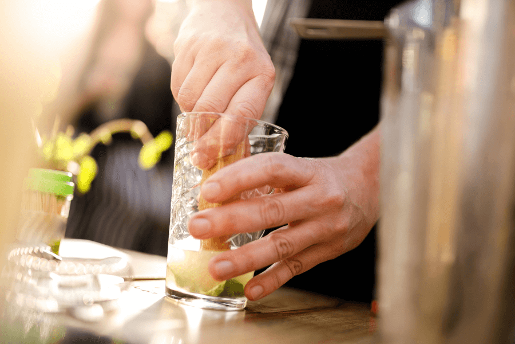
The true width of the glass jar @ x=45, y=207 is 5cm.
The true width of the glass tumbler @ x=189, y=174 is 7cm.
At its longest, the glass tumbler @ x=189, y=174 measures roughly 14cm.
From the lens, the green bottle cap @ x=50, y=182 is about 51cm away.
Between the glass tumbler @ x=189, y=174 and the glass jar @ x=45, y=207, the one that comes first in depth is the glass tumbler.
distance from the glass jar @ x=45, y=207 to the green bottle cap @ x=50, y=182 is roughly 3cm
